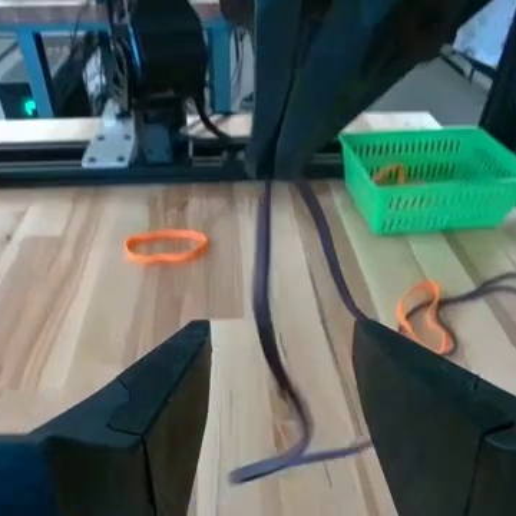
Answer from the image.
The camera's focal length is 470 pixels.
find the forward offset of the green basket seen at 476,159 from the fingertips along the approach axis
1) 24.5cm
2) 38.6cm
2)

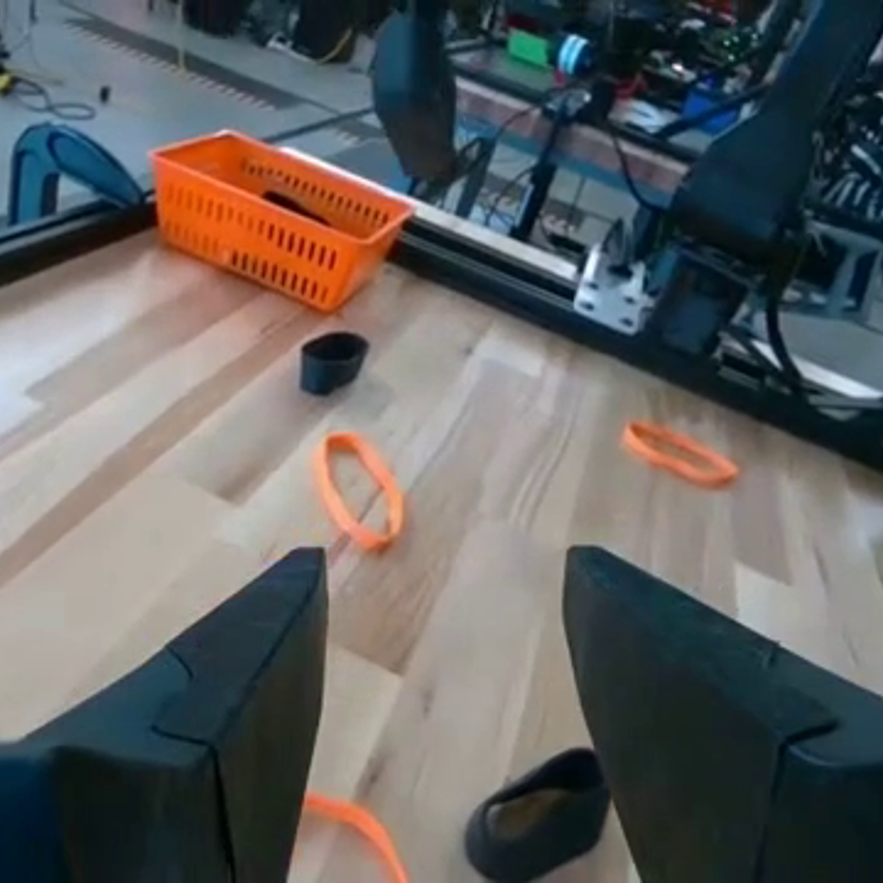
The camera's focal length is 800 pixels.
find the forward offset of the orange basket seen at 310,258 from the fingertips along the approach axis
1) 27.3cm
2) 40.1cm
2)

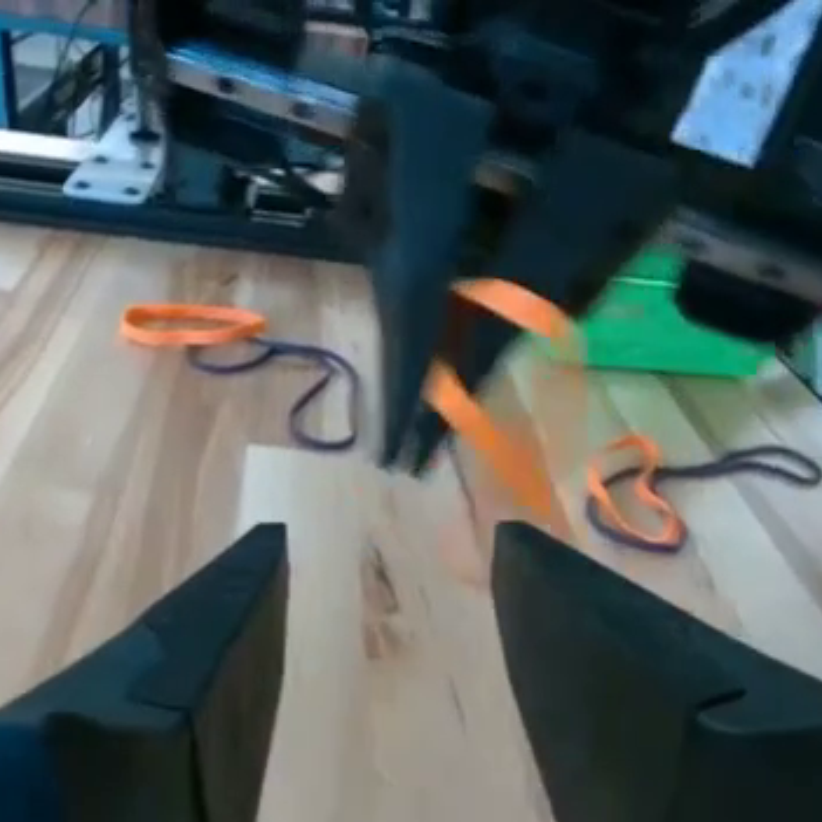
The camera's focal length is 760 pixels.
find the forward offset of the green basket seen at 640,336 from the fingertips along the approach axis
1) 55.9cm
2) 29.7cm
2)

